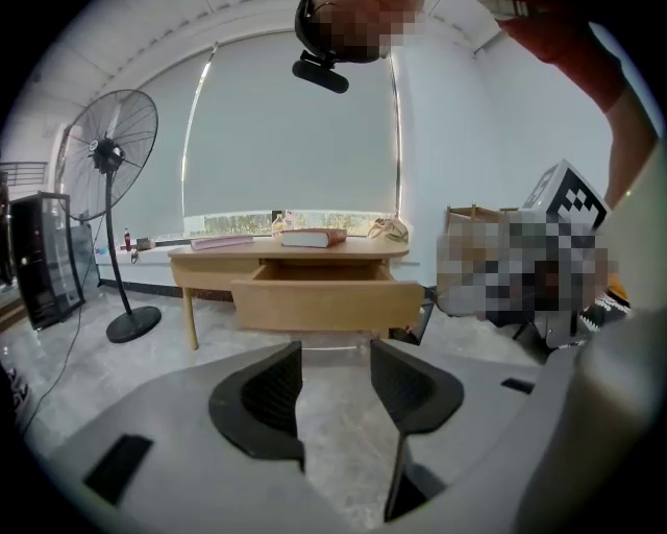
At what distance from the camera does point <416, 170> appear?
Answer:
89.3 centimetres
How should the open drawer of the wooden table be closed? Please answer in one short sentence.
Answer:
Push the drawer front gently and evenly until it is fully shut.
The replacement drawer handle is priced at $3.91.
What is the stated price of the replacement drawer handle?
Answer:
$3.91
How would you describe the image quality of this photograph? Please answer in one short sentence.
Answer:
The image has strong wide-angle distortion with dark corners, and some areas are pixelated.
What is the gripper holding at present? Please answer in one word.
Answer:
Nothing
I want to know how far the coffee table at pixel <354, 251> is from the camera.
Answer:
42.7 centimetres
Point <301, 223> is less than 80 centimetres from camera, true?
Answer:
no
